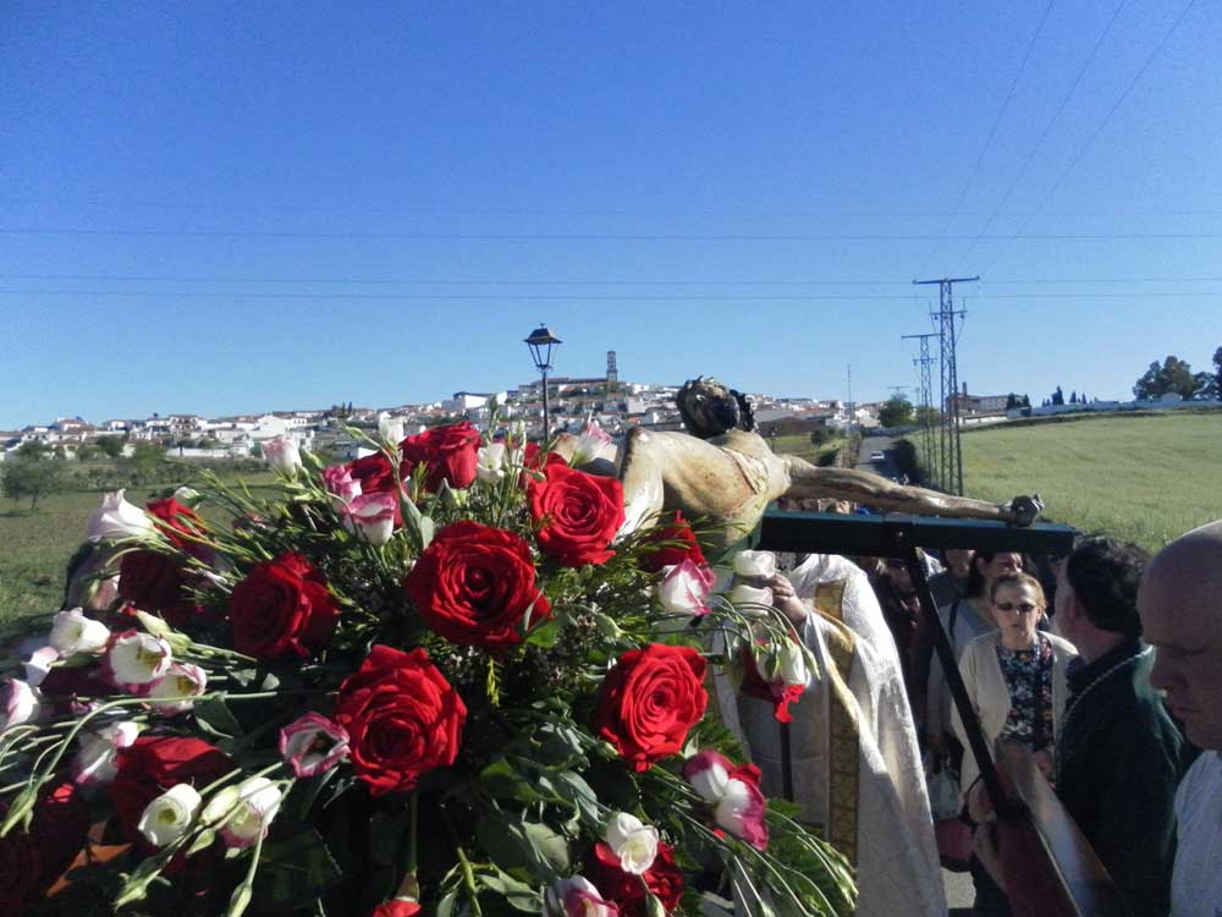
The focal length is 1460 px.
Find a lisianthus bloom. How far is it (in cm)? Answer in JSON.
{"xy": [730, 795], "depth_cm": 104.7}
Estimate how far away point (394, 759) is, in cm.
97.6
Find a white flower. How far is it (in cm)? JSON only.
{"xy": [247, 812], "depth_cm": 94.3}
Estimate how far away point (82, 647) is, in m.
1.002
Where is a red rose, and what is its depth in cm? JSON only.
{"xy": [398, 719], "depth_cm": 96.9}
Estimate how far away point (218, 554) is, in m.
1.181
